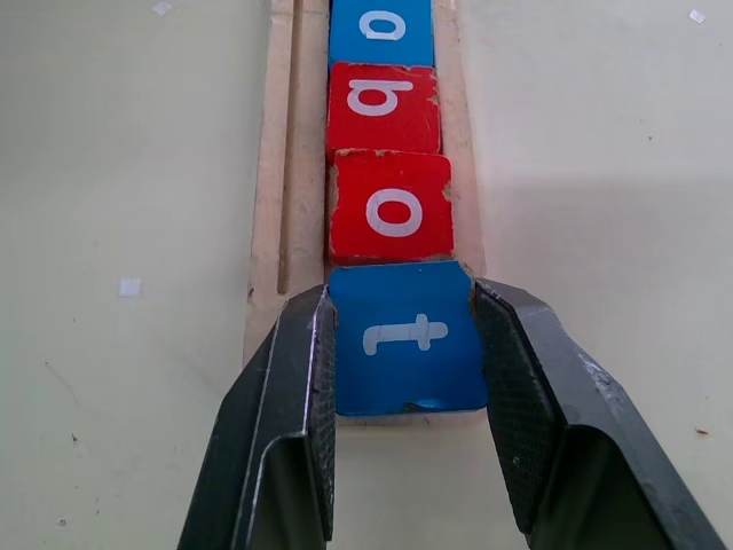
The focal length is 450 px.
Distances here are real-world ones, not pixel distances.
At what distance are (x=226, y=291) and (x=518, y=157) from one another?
0.090 meters

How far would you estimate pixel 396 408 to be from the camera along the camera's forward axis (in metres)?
0.090

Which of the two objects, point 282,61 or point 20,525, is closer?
point 20,525

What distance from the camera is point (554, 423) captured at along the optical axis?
0.059m

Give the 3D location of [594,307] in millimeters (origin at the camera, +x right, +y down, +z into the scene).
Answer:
(60, 9, 116)

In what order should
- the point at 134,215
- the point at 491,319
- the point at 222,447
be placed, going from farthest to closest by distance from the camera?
1. the point at 134,215
2. the point at 491,319
3. the point at 222,447

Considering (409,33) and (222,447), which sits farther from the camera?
(409,33)

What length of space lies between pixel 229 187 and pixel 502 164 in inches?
3.04

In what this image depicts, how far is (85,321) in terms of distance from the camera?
109mm

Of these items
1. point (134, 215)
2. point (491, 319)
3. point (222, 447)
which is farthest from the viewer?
point (134, 215)

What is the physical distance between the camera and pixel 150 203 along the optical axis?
120mm

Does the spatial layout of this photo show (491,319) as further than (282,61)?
No

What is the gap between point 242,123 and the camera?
0.420ft

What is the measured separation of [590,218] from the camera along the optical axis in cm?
12.6

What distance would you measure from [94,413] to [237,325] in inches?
1.46

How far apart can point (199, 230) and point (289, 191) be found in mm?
25

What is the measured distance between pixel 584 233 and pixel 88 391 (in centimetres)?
13.1

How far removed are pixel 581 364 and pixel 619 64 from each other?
5.16 inches

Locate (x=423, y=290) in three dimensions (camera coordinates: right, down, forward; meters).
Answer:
(0.013, 0.004, 0.097)

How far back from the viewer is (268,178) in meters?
0.120

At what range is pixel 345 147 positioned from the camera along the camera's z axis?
119mm

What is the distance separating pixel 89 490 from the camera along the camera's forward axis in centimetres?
9.6

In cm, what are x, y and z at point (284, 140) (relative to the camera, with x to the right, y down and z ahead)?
(-2.1, -3.7, 12.4)
